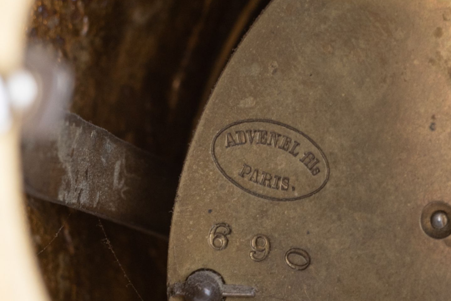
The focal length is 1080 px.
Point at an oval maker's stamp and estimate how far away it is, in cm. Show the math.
Pixel: (270, 159)
Opposite edges: (213, 141), (327, 178)
Apparent size = √((327 - 213)² + (178 - 141)²) = 120 px
Physical size ≈ 1.3 cm
Distance from the camera = focal length · physical size / apparent size = 1080 · 1.3 / 120 = 11.7 cm
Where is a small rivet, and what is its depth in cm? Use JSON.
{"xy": [204, 291], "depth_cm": 11.8}
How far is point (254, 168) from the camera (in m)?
0.120
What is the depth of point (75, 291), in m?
0.132
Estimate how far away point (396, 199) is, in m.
0.119
